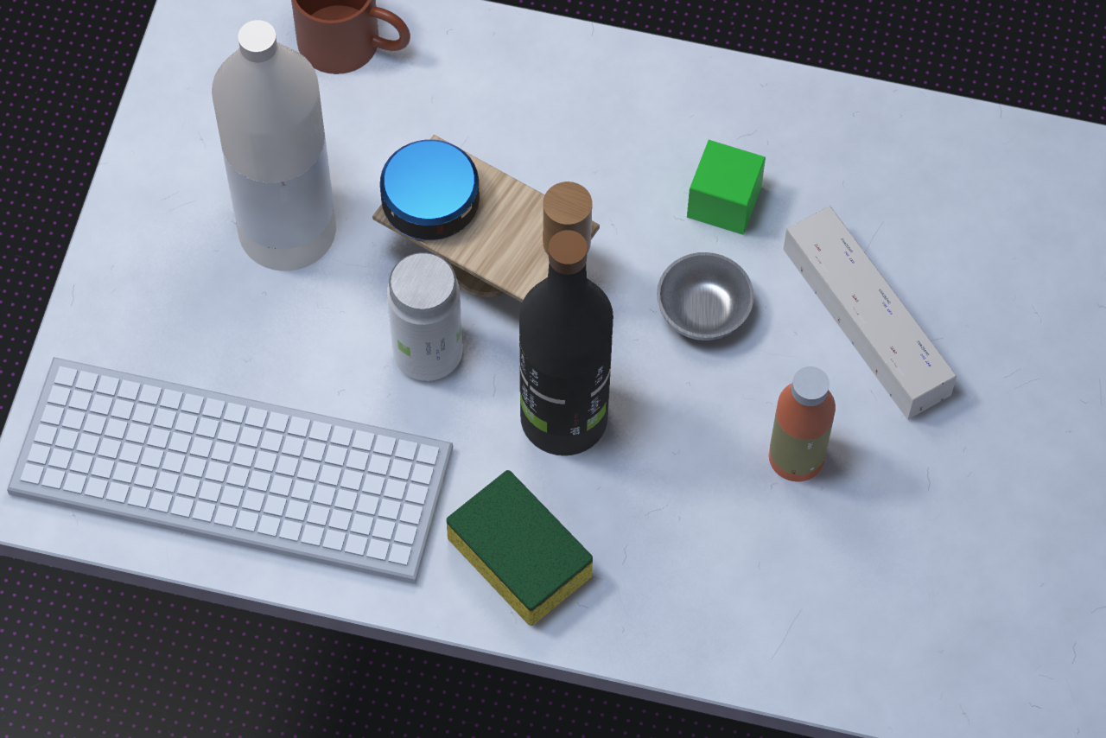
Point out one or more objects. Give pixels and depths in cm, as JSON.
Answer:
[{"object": "bowl", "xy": [705, 295], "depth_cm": 251.4}, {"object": "can", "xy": [429, 189], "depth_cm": 243.2}]

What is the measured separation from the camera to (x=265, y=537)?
7.864ft

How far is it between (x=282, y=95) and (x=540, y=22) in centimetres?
41.4

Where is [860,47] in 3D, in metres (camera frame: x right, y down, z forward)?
(0.374, -0.392, 3.464)

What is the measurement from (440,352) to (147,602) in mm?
831

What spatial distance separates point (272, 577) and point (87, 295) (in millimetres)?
320

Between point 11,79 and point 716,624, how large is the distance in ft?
4.706

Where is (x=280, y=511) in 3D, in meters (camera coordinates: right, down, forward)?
(-0.230, 0.120, 2.404)

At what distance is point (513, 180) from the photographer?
2478 millimetres

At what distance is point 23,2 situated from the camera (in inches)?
137.24

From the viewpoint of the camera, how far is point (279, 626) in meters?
3.121

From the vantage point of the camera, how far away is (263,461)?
2.425m

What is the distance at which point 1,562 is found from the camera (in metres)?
3.153

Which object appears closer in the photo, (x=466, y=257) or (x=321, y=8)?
(x=466, y=257)

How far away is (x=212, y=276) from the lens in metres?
2.524

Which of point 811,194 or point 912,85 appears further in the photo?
point 912,85

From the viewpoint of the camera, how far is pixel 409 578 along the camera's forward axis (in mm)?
2384

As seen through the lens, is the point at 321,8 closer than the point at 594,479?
No
